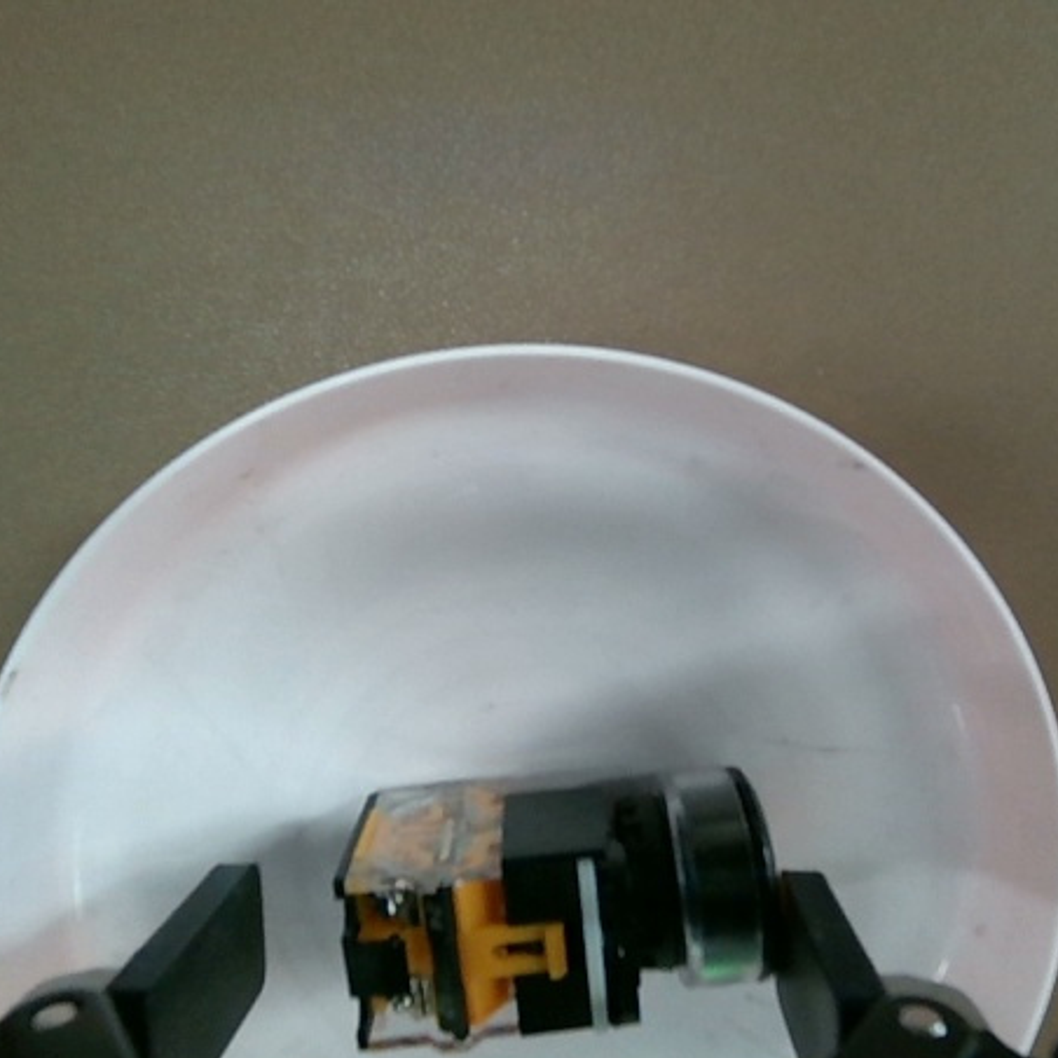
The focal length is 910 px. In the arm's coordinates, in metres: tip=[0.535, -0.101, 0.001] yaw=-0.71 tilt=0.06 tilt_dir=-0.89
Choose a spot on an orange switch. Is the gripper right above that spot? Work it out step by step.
Orange switch: at (544, 935)
Spot straight below the gripper: (529, 895)
Offset right in the image ≈ 0.002 m
Offset up in the image ≈ 0.011 m (measured in the arm's xy plane; from this camera angle, the point appears below the landing spot)
Image right, in the arm's axes = (cos(yaw), sin(yaw)) = (cos(-0.71), sin(-0.71)) = (0.758, -0.652)
Image up, in the arm's axes = (-sin(yaw), cos(yaw)) = (0.652, 0.758)
Move = offset right * image right + offset up * image up = 0.002 * (0.758, -0.652) + 0.011 * (0.652, 0.758) = (0.009, 0.007) m
Target = tip + move = (0.535, -0.101) + (0.009, 0.007) = (0.544, -0.094) m
Length of the move = sqrt(0.009^2 + 0.007^2) = 0.011 m
Lined up (within 0.02 m)? 0.011 < 0.02, so yes
